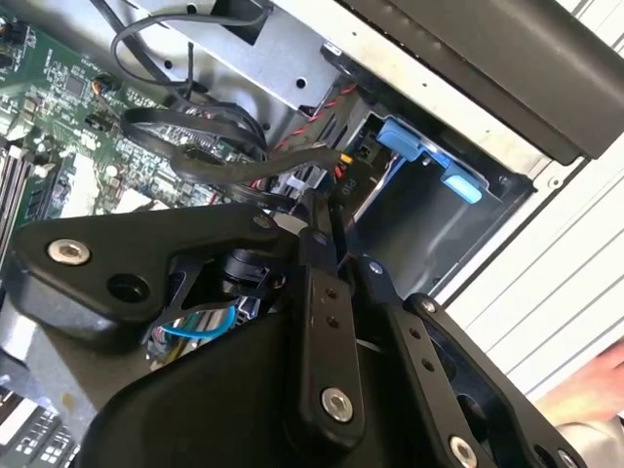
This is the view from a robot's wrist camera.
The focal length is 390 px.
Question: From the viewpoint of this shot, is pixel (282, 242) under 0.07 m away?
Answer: no

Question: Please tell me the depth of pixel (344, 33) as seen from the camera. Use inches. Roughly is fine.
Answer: roughly 5 in

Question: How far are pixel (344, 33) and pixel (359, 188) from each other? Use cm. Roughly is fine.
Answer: roughly 6 cm

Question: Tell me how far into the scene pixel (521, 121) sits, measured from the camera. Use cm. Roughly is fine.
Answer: roughly 13 cm

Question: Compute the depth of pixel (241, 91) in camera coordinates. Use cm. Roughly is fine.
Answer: roughly 28 cm

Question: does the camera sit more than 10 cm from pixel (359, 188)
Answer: yes

